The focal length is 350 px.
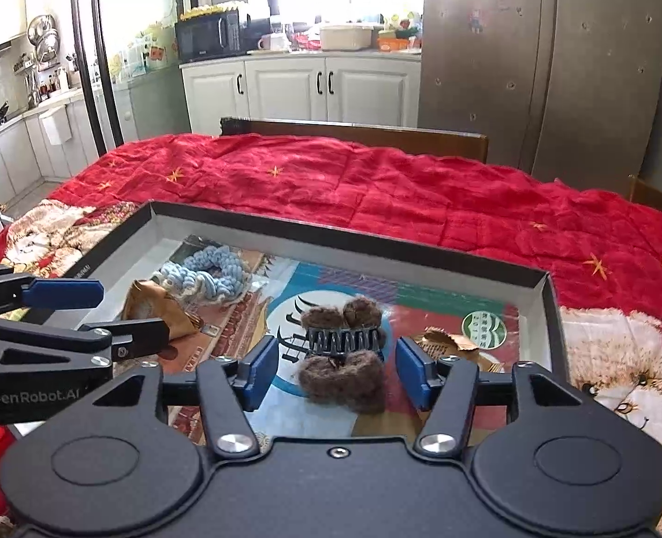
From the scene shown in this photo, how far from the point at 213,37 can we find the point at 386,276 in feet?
6.205

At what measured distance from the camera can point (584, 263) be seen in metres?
0.246

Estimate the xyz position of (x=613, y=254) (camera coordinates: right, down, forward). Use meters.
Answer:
(0.274, -0.012, 0.252)

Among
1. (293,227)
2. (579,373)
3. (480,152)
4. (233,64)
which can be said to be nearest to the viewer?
(579,373)

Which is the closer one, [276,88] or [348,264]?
[348,264]

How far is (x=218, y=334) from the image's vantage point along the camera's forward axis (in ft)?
0.679

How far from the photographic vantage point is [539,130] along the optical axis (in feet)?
3.193

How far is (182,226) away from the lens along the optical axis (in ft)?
0.910

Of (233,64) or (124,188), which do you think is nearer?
(124,188)

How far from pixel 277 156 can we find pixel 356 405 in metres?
0.335

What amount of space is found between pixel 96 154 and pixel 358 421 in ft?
8.832

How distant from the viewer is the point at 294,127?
0.558m

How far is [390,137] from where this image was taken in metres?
0.498

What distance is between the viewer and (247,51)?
153.7 centimetres

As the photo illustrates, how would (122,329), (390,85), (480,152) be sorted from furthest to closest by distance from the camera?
1. (390,85)
2. (480,152)
3. (122,329)

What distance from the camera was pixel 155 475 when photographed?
0.044m

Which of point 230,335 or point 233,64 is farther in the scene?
point 233,64

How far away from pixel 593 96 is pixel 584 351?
115.0 centimetres

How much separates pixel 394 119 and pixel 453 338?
1543mm

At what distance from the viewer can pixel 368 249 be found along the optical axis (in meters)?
0.230

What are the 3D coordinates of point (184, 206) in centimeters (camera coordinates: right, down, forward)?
(-12.3, -5.1, 26.9)

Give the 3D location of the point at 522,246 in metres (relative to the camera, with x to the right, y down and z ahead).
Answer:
(0.169, -0.019, 0.274)

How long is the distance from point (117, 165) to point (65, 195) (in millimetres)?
103
